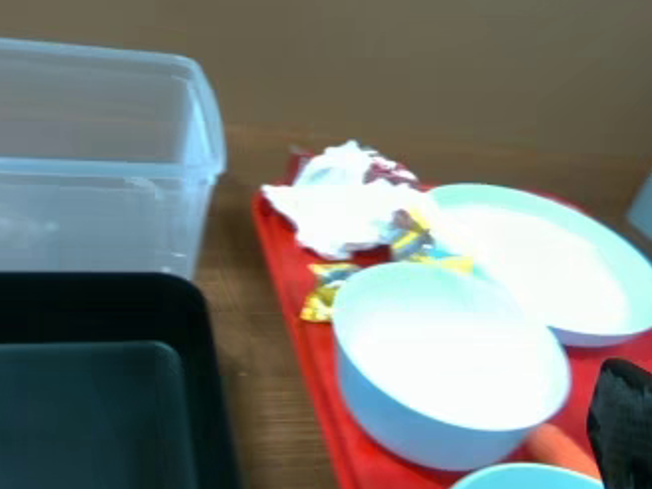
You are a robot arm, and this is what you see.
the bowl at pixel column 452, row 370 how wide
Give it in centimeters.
Close to 11.2 centimeters.
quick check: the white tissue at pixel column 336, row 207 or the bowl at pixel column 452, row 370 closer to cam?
That would be the bowl.
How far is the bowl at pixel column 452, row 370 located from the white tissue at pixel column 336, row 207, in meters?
About 0.135 meters apart.
